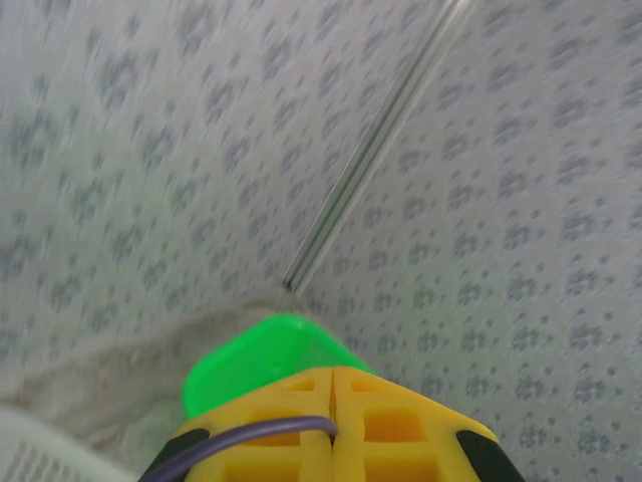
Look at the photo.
Tell me by how much the surface at [556, 187] is farther from the camera than the surface at [122, 438]. -> 16 cm
Tell me by how much the surface at [525, 207] is farther from the camera than the surface at [71, 421]. -> 19 cm
Tell me by how much the surface at [547, 104] is farther from the camera than the surface at [368, 423]. -> 53 cm
Estimate the camera's range to the surface at [282, 143]. -> 57 cm
Please estimate how far the surface at [71, 421] lies from the surface at [122, 438]. -> 6 cm
